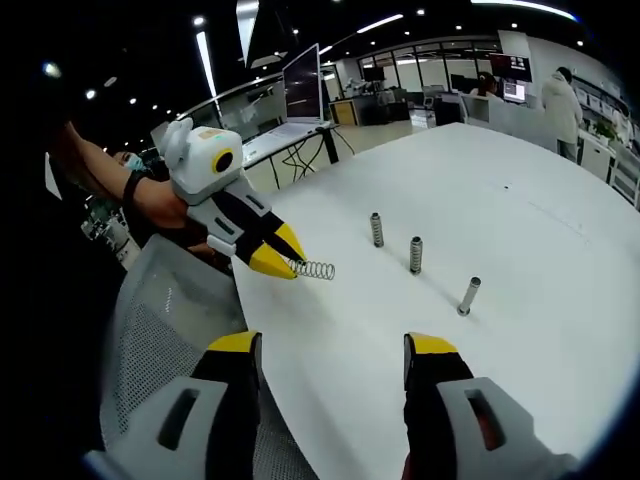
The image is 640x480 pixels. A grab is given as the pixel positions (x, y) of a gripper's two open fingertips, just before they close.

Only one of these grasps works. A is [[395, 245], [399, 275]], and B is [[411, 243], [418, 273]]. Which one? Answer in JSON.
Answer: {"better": "B", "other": "misses"}

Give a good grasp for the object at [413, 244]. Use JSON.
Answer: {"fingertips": [[402, 257], [430, 258]]}

